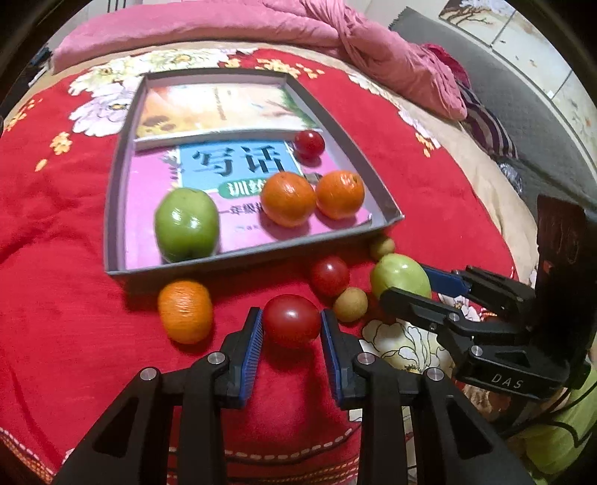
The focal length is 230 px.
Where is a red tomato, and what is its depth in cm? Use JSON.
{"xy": [291, 320], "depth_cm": 10.7}
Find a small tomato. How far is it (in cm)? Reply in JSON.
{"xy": [309, 143], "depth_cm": 21.1}
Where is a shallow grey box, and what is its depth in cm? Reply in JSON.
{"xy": [112, 209], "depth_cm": 11.5}
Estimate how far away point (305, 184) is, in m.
0.16
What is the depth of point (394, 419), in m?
0.05
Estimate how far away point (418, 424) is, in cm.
5.5
